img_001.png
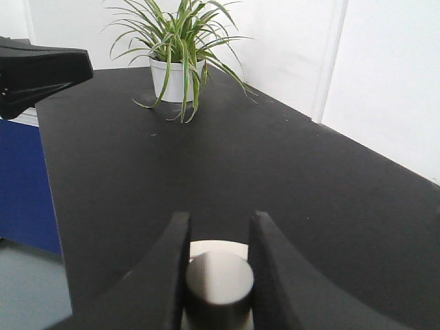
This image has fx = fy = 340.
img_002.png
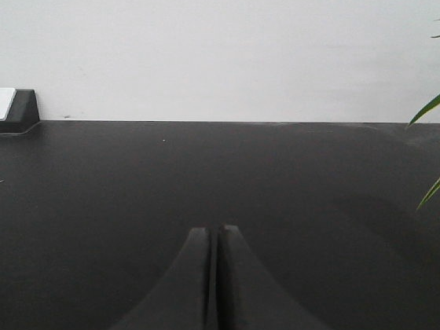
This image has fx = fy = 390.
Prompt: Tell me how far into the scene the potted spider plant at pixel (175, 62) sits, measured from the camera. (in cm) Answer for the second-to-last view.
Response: 101.1 centimeters from the camera.

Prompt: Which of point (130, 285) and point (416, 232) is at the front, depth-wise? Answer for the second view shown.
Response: Point (130, 285), I think.

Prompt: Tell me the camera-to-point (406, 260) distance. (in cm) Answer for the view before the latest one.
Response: Estimated at 55.1 centimeters.

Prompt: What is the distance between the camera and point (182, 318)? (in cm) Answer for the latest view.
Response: Looks like 7.2 centimeters.

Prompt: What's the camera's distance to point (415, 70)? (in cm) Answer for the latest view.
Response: 86.4 centimeters.

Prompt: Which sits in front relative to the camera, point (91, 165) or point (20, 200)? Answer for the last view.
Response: Point (20, 200), by the look of it.

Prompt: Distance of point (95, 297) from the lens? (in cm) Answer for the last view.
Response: Its depth is about 36.5 centimeters.

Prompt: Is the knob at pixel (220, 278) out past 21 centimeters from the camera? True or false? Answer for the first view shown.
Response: false

